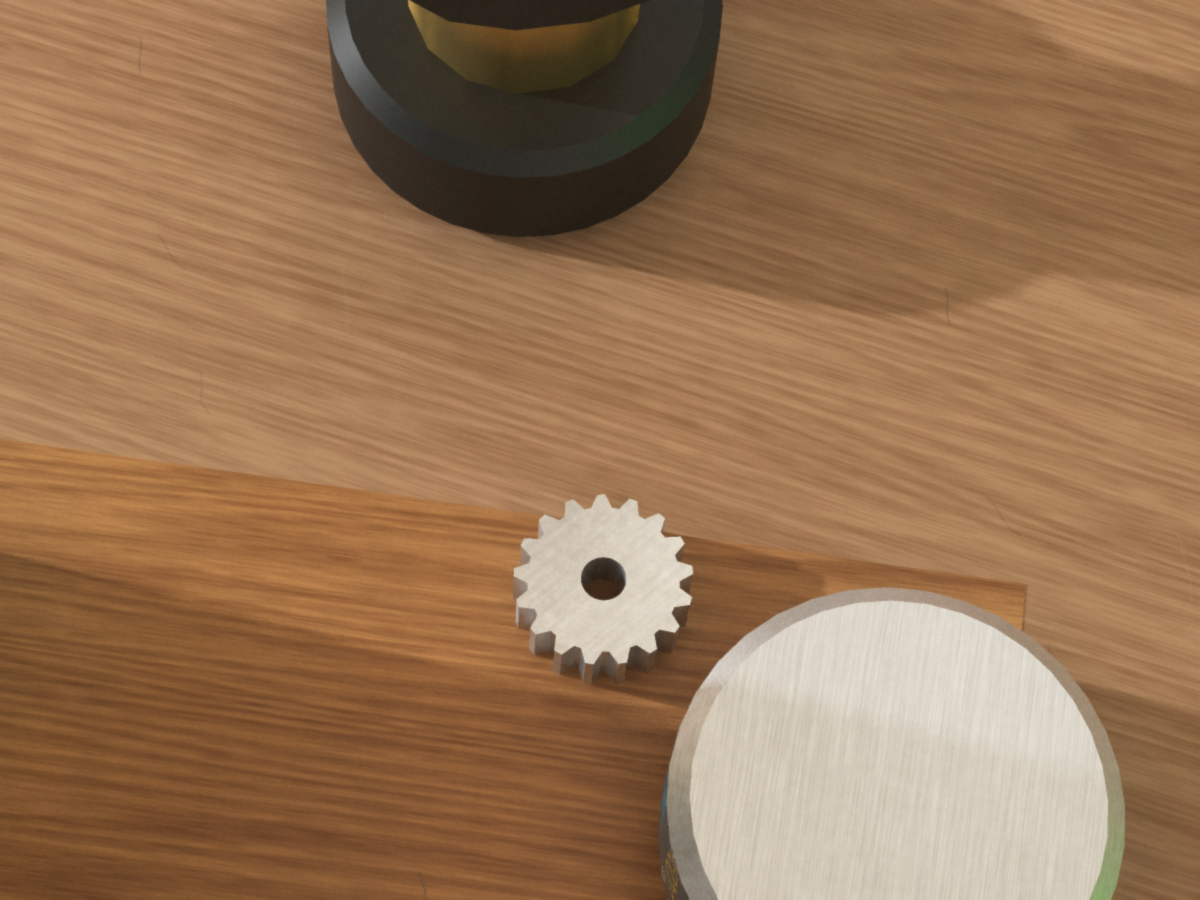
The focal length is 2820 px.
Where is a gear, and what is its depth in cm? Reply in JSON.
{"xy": [612, 559], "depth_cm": 55.4}
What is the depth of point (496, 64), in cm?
55.9
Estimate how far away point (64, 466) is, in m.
0.571
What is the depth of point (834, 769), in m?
0.518
